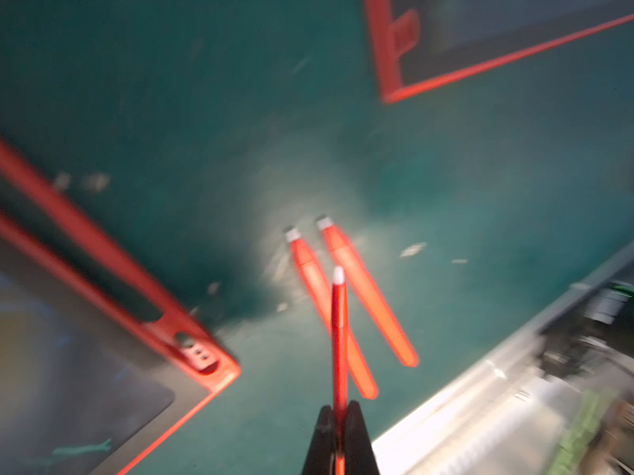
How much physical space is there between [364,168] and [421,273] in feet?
0.25

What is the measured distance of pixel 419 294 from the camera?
0.17m

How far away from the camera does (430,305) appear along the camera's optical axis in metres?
0.17

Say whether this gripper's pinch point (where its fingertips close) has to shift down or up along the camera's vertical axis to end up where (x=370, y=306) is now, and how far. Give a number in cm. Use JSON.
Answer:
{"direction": "up", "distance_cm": 1.9}

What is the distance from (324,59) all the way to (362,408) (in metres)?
0.19

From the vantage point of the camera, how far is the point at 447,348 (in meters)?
0.19

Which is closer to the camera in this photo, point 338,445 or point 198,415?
point 338,445

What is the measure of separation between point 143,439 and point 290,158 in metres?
0.13

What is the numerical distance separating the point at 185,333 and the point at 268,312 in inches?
1.38

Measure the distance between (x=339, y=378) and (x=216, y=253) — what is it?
0.219ft

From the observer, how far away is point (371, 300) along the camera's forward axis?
5.88 inches

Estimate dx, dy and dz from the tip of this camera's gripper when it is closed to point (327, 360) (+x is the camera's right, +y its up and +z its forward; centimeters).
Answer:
(-0.1, -1.0, 5.9)

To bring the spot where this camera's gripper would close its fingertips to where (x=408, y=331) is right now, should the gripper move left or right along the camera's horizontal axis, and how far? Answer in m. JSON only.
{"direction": "right", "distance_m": 0.054}

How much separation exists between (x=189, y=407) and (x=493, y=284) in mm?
212

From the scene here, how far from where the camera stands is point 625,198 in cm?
24.2

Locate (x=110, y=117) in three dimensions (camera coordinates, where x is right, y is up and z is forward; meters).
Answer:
(-0.063, 0.034, 0.091)

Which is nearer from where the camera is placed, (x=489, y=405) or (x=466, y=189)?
(x=466, y=189)

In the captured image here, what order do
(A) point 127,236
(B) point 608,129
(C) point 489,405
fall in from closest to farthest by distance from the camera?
(A) point 127,236
(B) point 608,129
(C) point 489,405

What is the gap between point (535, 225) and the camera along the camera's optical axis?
0.639 feet

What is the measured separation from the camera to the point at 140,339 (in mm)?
107

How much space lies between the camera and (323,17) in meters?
0.11

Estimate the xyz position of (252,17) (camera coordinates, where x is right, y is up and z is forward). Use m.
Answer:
(-0.021, 0.070, 0.098)

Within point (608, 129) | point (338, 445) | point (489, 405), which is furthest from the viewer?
point (489, 405)

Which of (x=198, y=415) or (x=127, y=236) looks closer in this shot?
(x=127, y=236)

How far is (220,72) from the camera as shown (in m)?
0.10

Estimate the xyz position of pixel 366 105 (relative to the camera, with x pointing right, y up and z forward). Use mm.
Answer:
(22, 54, 120)

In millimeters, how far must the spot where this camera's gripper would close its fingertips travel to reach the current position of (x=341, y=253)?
66
